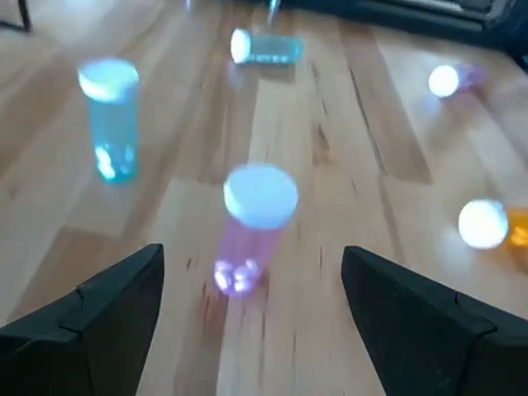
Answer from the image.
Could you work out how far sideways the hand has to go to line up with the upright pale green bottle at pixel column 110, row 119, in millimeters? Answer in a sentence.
The left-right offset of the upright pale green bottle at pixel column 110, row 119 with respect to the end effector is 67 millimeters left.

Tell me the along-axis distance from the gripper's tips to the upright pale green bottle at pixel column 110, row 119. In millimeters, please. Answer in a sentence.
Ignoring sideways offset, the upright pale green bottle at pixel column 110, row 119 is ahead of the fingertips along the tool axis by 79 millimeters.

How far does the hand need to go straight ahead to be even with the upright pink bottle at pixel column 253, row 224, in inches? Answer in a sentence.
The forward distance from the fingertips along the gripper's pointing direction to the upright pink bottle at pixel column 253, row 224 is 0.7 inches.

